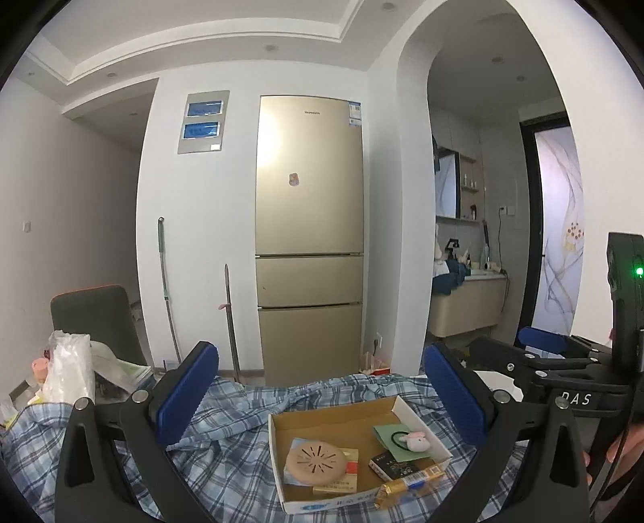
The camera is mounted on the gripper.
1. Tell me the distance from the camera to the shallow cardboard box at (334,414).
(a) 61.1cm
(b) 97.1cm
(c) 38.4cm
(c)
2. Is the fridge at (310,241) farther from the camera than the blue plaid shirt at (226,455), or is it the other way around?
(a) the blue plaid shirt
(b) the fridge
(b)
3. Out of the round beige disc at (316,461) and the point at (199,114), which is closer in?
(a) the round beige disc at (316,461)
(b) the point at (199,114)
(a)
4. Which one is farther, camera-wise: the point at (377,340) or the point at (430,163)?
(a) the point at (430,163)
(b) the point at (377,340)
(b)
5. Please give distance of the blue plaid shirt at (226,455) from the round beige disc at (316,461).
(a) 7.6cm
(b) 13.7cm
(b)
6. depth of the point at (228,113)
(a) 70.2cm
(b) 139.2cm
(b)
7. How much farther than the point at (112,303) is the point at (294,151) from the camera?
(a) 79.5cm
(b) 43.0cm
(b)
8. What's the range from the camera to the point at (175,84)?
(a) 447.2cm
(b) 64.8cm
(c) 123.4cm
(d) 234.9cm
(c)
